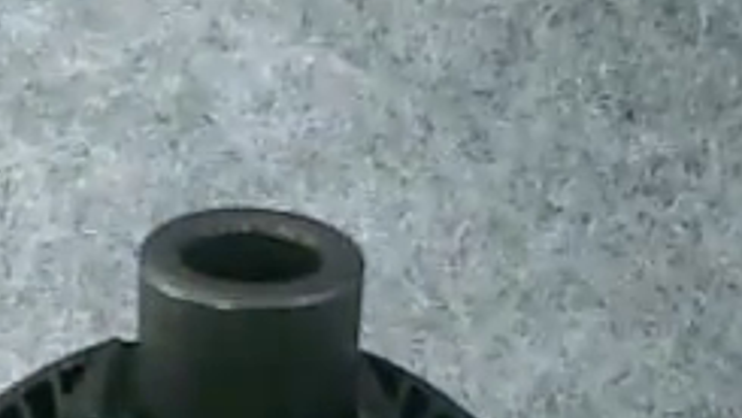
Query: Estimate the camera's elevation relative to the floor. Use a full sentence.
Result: The camera is 22.8 centimeters above the floor.
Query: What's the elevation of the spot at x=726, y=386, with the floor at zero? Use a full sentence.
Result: The spot at x=726, y=386 is 0.0 centimeters above the floor.
